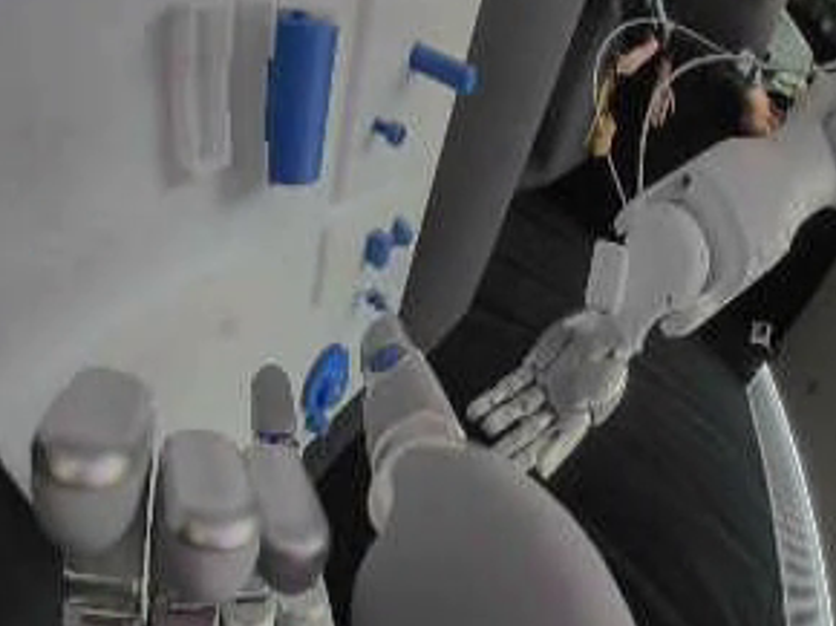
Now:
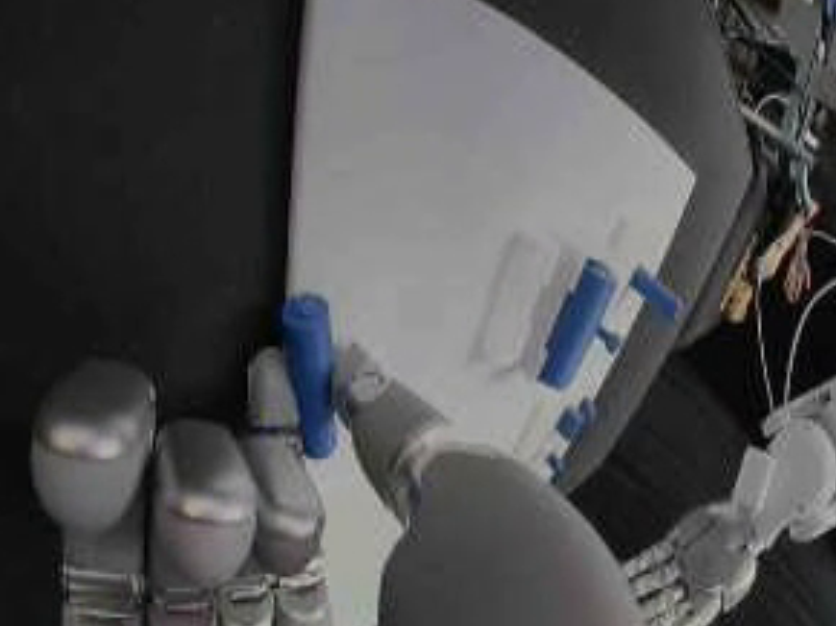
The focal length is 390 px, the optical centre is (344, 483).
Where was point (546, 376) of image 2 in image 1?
[277, 172]
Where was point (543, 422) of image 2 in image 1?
[340, 254]
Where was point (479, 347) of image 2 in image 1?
[171, 164]
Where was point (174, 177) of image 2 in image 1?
out of view
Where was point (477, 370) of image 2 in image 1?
[189, 195]
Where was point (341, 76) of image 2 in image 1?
out of view
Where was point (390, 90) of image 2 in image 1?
out of view
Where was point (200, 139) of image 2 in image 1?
out of view
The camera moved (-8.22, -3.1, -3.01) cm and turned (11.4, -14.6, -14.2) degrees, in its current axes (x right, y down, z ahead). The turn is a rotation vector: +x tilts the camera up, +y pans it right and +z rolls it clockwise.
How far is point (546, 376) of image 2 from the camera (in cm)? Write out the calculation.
Same point in image 1: (277, 172)
Lens distortion: too large to triangulate
Depth by eye ≈ 20.9 cm
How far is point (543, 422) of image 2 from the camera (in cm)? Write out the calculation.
Same point in image 1: (340, 254)
Lens distortion: too large to triangulate
Depth by eye ≈ 32.0 cm
